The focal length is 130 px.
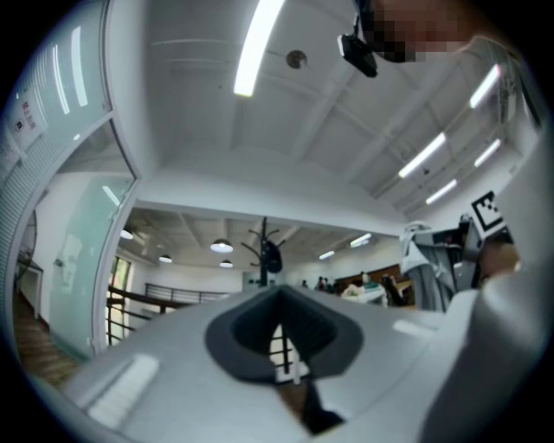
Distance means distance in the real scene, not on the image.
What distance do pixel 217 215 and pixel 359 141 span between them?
3205 millimetres

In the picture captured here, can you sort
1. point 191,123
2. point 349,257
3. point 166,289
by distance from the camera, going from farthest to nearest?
1. point 349,257
2. point 166,289
3. point 191,123

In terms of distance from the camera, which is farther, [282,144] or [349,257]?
[349,257]

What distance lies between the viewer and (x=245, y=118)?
195.3 centimetres

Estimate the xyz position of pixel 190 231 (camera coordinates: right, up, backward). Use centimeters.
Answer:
(-341.6, -39.2, -455.4)

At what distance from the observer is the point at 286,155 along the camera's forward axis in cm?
274.8

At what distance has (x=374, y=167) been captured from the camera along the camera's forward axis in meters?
2.798

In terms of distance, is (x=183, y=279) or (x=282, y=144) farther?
(x=183, y=279)

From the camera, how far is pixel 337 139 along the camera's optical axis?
237.5 centimetres

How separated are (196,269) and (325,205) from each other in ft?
20.533

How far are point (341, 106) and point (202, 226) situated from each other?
5.586 meters

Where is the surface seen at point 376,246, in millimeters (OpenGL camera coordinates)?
(4564, -1152, -5190)

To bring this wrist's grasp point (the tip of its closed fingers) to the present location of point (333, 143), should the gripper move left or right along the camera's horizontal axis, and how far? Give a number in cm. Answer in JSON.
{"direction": "right", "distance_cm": 119.6}

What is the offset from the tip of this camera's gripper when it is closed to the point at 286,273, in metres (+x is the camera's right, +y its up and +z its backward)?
(0.499, -2.941, -7.011)

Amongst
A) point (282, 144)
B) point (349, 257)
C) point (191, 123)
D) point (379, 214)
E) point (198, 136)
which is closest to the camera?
point (191, 123)

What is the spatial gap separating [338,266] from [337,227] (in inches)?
212.70

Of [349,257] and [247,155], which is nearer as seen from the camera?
[247,155]

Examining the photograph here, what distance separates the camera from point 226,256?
6264mm

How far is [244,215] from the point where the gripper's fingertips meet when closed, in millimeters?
1759

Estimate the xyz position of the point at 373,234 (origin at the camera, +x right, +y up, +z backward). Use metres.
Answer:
(2.334, -0.329, -2.770)

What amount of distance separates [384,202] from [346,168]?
209.3 cm

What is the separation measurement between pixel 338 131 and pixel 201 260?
23.536 feet

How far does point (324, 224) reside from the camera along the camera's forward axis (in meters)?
2.193

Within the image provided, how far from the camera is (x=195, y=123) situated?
5.719 ft

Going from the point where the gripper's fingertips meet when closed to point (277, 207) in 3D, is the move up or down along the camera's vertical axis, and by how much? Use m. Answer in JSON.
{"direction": "up", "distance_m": 0.275}

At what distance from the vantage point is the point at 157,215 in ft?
11.769

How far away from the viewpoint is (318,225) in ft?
7.263
